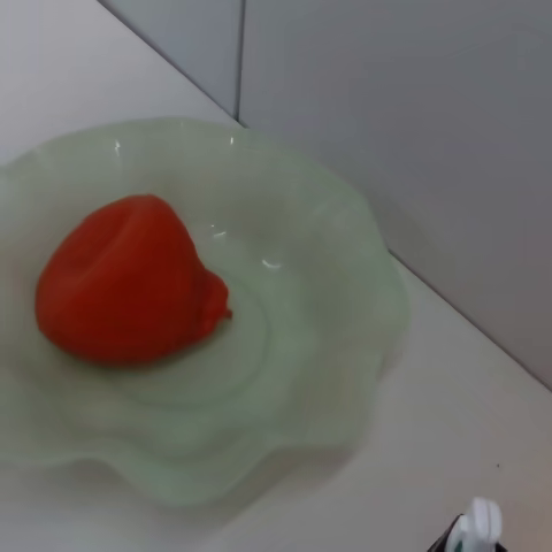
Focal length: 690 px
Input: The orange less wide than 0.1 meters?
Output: yes
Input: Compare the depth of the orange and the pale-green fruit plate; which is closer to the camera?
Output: the orange
